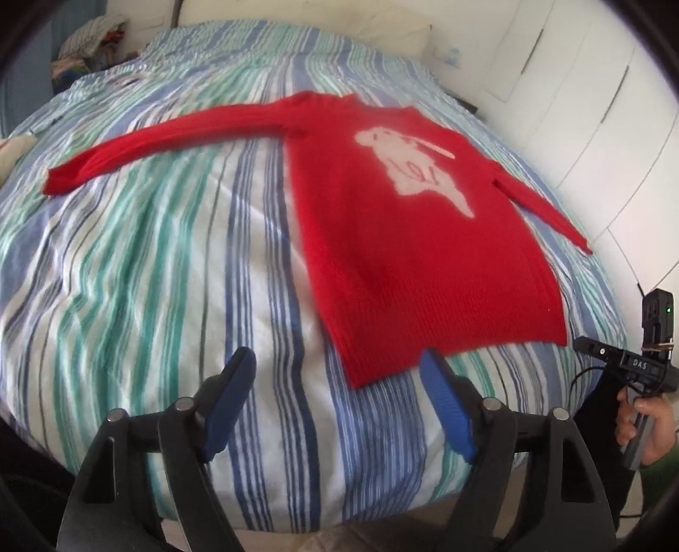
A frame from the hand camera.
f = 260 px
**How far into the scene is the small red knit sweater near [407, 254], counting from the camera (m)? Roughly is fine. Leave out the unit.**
0.20

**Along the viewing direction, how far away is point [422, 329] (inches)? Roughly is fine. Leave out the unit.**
7

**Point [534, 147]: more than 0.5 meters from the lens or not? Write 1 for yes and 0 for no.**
1

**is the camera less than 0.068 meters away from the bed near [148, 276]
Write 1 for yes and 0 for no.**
0

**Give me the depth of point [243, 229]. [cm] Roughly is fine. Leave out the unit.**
18

